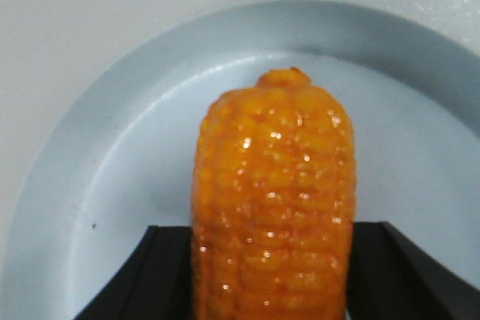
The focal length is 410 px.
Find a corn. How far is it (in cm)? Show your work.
Pixel: (275, 179)
Opposite edges: (192, 210), (354, 210)
Apparent size = 354 − 192 = 162 px
Actual size ≈ 4.0 cm
Depth = focal length × actual size / apparent size = 410 × 4.0 / 162 = 10.1 cm
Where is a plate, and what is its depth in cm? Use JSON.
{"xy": [442, 121], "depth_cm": 13.3}
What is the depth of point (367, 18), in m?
0.134
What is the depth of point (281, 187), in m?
0.092
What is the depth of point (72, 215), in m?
0.149
